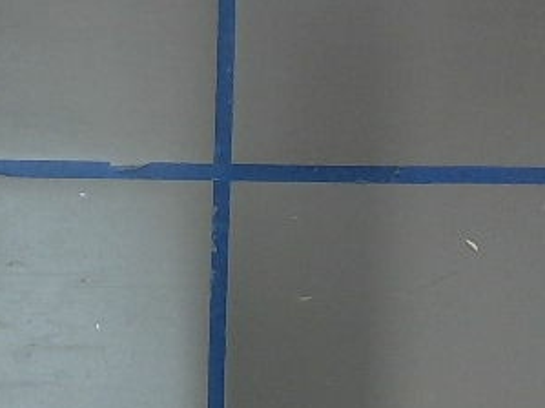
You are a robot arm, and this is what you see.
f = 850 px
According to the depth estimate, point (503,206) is 508 mm from the camera.
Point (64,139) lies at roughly 476 mm from the camera.
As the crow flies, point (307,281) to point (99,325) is 125 mm.
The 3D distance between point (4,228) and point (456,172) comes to 262 mm.
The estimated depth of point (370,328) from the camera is 510 mm.
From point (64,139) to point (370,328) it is 210 mm.
